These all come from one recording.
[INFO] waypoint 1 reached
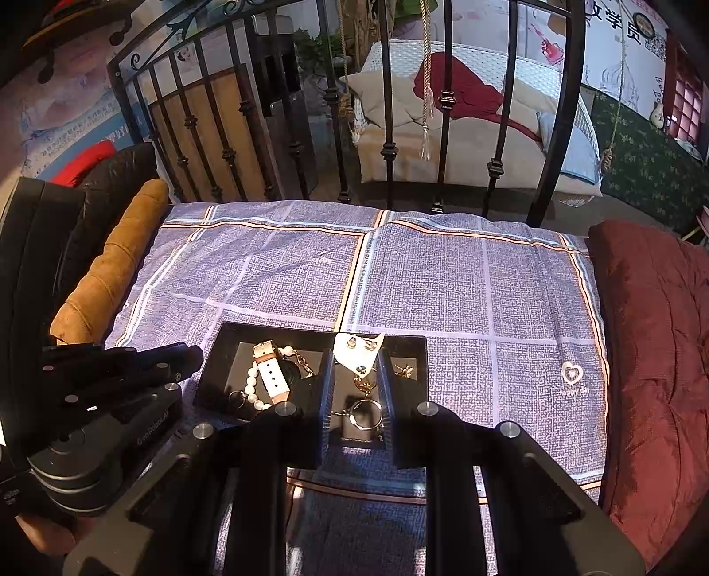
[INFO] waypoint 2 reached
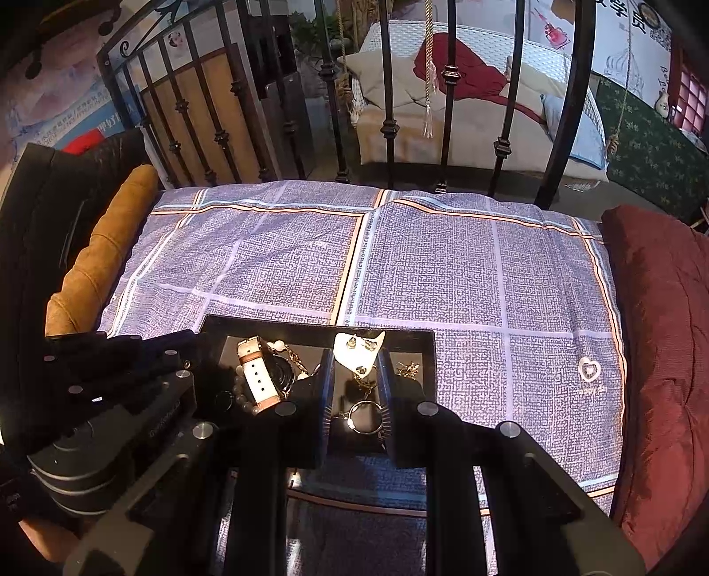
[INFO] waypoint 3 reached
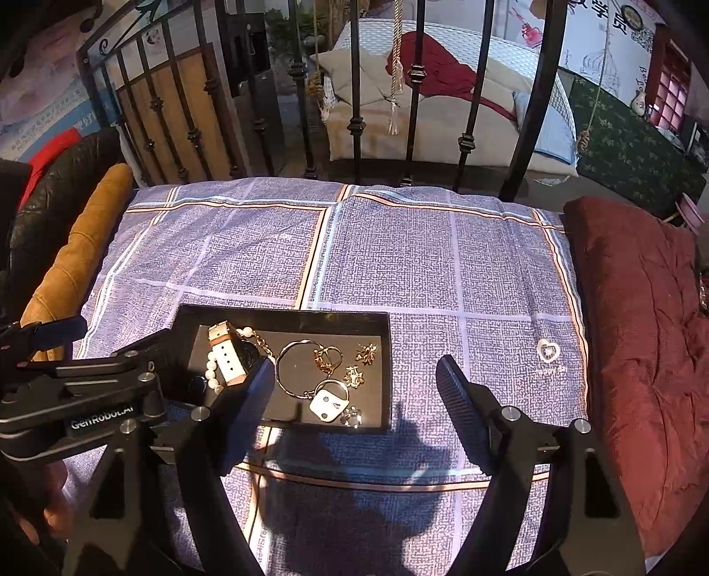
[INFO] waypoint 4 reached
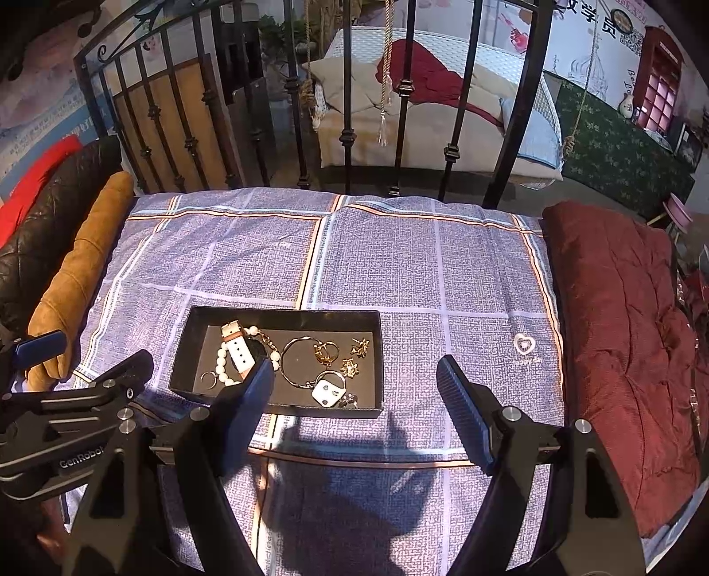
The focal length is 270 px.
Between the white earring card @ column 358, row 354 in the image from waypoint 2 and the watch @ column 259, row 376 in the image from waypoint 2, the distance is 8 cm.
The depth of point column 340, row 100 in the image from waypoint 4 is 98 cm.
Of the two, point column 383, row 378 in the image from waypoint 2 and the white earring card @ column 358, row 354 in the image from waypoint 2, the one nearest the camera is point column 383, row 378 in the image from waypoint 2.
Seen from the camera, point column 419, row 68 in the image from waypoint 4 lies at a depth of 101 cm.
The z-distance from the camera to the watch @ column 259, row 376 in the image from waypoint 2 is 17 cm.
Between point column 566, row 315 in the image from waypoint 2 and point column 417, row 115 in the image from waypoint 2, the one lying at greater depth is point column 417, row 115 in the image from waypoint 2.
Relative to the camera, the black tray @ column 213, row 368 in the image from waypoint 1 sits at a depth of 23 cm.
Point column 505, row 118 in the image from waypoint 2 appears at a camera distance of 37 cm.
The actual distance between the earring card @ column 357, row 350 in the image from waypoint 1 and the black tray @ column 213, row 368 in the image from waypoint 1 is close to 17 cm.
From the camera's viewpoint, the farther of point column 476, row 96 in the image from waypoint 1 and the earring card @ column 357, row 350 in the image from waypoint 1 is point column 476, row 96 in the image from waypoint 1.
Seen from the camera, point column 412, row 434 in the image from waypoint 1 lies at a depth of 7 cm.
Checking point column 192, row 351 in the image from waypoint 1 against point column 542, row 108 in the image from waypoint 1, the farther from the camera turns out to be point column 542, row 108 in the image from waypoint 1.
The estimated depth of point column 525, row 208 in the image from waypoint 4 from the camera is 120 cm.
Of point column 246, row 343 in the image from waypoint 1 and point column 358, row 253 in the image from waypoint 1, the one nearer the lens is point column 246, row 343 in the image from waypoint 1.
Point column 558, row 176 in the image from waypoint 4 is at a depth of 81 cm.
